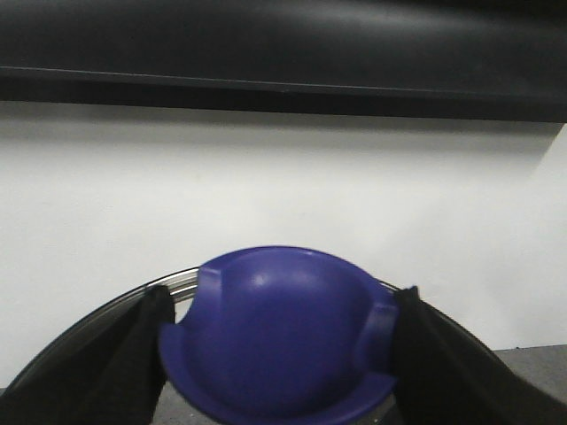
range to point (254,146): 397 millimetres
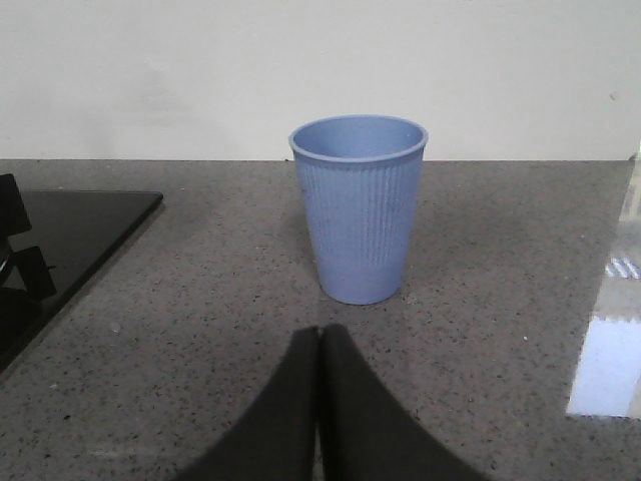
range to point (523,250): 372 millimetres
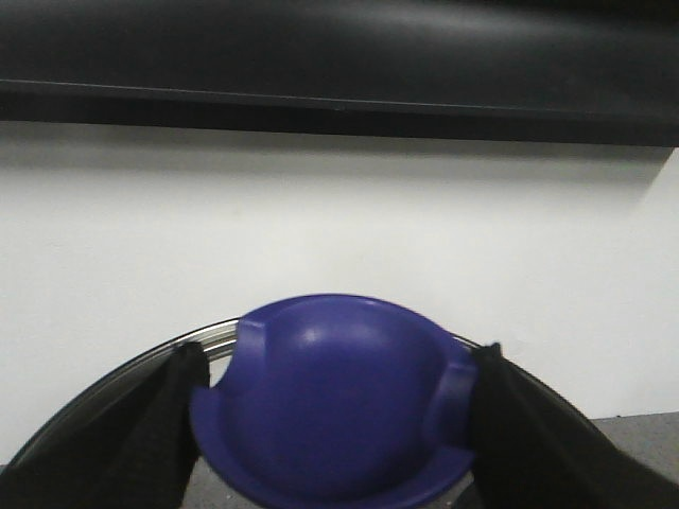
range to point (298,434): 112 millimetres
